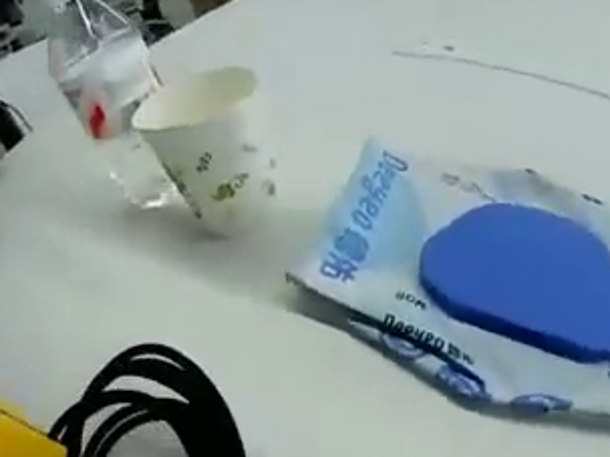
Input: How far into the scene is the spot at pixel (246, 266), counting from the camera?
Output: 0.225 meters
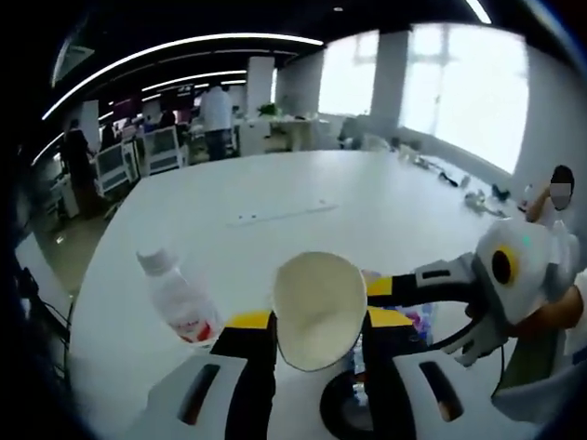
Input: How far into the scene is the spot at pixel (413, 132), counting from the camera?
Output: 2.040 meters
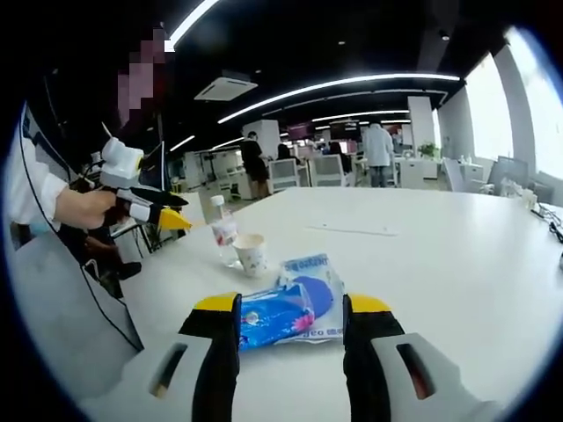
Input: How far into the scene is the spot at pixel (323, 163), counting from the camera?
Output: 2.612 meters
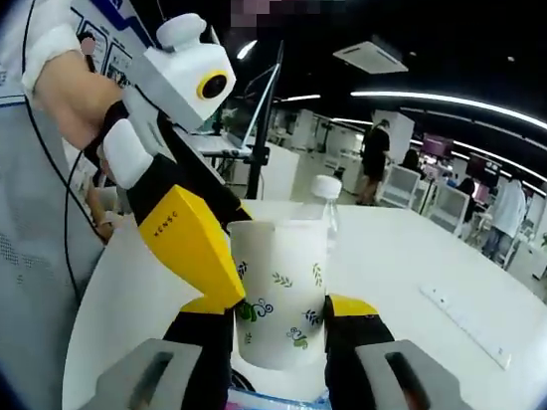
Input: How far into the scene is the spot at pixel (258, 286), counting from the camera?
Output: 0.094 meters
